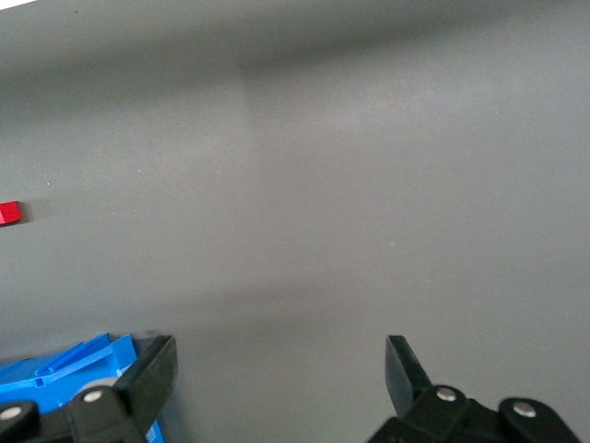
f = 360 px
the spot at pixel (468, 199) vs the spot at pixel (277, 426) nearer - the spot at pixel (468, 199)
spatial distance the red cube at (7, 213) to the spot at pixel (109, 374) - 14 in
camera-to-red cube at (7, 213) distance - 25 in
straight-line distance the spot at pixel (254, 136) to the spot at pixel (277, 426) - 21 in
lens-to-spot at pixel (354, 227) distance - 24 in
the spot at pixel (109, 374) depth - 27 in
